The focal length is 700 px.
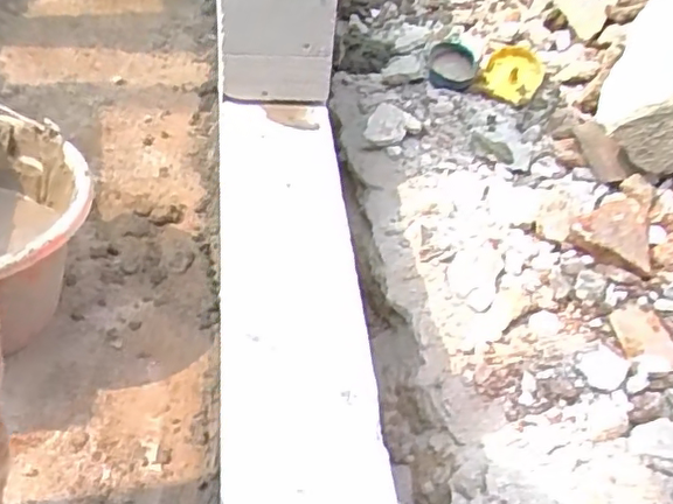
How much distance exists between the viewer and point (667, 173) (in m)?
0.66

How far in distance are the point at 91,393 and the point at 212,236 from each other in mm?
229

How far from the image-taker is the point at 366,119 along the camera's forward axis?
2.494 feet

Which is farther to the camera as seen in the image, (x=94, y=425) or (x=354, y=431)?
(x=94, y=425)

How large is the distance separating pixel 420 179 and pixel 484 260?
0.414 feet

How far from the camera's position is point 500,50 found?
78.5 cm

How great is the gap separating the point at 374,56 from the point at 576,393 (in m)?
0.47

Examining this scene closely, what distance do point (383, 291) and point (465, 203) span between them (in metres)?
0.12

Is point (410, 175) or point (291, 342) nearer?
point (291, 342)

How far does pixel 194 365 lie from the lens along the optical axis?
68.8 centimetres

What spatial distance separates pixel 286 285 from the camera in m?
0.50

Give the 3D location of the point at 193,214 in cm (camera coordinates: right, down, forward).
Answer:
(-17.1, -4.5, 83.5)

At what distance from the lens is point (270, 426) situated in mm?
420

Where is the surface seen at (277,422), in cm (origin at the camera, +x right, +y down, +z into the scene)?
(-3.6, 10.4, 42.2)

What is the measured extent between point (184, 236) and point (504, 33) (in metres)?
0.44

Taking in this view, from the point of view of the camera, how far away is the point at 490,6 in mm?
867

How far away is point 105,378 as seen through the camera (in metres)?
0.67

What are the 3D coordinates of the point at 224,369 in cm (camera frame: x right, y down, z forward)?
(-7.1, 7.5, 44.4)

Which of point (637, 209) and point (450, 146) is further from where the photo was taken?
point (450, 146)

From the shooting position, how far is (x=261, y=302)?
486 millimetres

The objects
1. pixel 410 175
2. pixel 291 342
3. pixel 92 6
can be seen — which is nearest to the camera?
pixel 291 342

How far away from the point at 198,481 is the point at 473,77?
504mm

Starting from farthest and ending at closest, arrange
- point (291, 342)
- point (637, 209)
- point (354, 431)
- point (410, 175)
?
1. point (410, 175)
2. point (637, 209)
3. point (291, 342)
4. point (354, 431)
